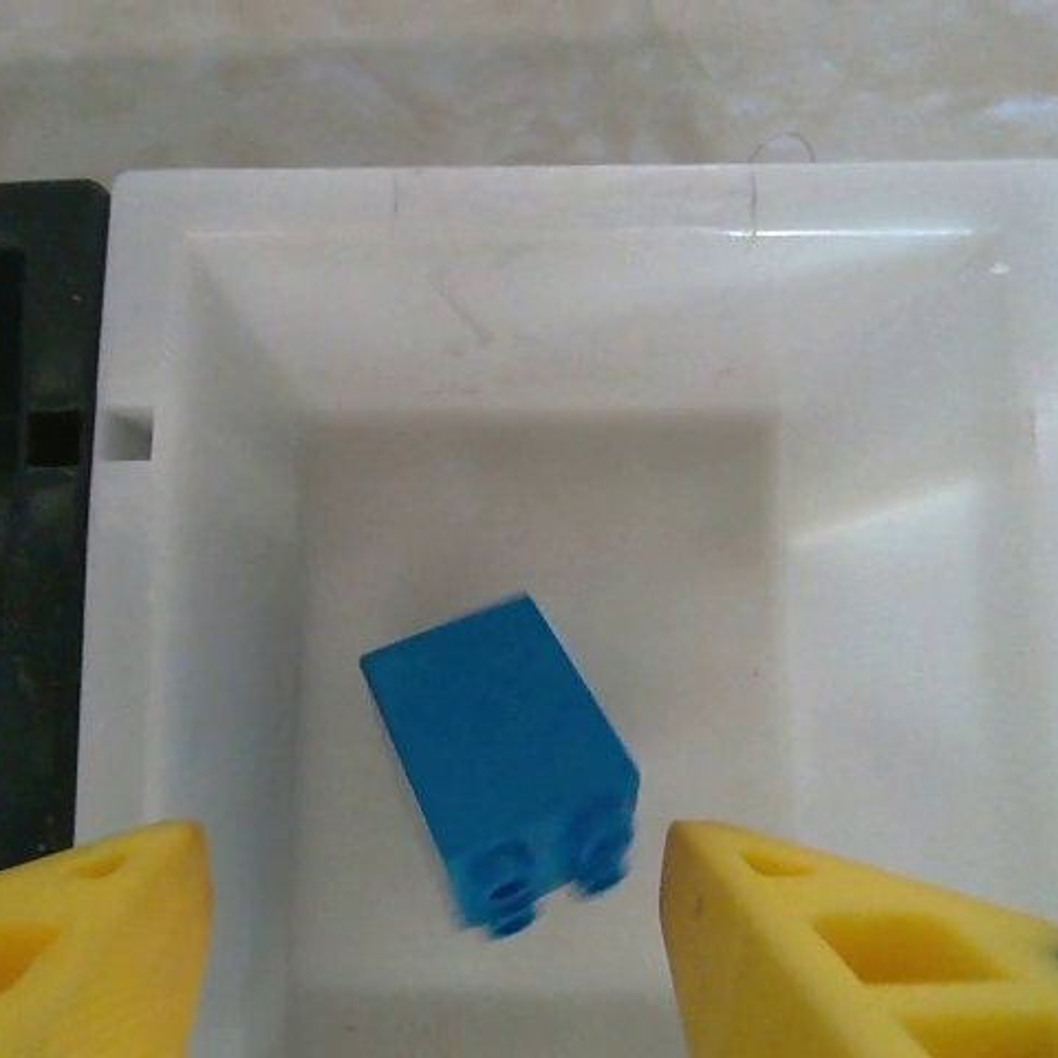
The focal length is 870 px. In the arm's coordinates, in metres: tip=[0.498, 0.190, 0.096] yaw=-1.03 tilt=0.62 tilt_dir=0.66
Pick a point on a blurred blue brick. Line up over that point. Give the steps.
Blurred blue brick: pixel (501, 763)
Going straight down, the gripper lands at: (454, 813)
Error right in the picture: about 0.007 m
Error up in the picture: about 0.008 m
Picture right, in the arm's axes = (cos(yaw), sin(yaw)) = (cos(-1.03), sin(-1.03)) = (0.515, -0.857)
Picture up, in the arm's axes = (-sin(yaw), cos(yaw)) = (0.857, 0.515)
Move = error right * picture right + error up * picture up = 0.007 * (0.515, -0.857) + 0.008 * (0.857, 0.515) = (0.010, -0.002) m
New position = tip + move = (0.498, 0.190) + (0.010, -0.002) = (0.508, 0.188) m
Length of the move = sqrt(0.010^2 + (-0.002)^2) = 0.010 m
Lined up already (within 0.02 m)? 0.010 < 0.02, so yes
